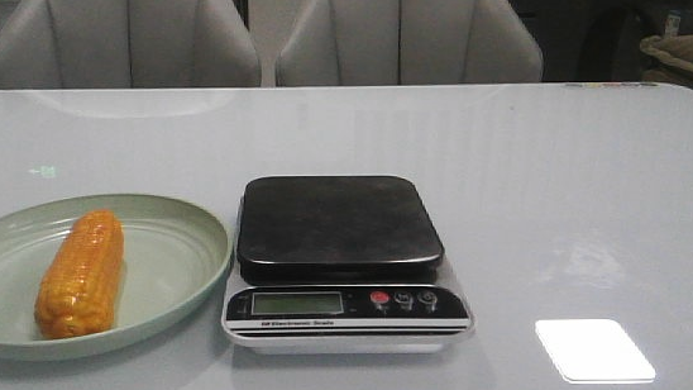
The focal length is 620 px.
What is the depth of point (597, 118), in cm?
80.7
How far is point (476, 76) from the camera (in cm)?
116.0
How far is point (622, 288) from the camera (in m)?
0.437
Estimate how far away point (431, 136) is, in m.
0.749
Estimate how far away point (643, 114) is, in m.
0.819
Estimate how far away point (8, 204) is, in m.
0.575
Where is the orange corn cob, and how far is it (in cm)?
(80, 288), 35.1 cm
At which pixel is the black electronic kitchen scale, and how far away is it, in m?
(337, 264), 0.394 m
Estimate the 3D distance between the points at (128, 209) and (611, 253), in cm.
38.2
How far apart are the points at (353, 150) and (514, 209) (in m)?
0.210
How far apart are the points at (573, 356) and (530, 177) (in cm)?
29.2
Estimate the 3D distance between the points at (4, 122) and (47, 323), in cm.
56.6
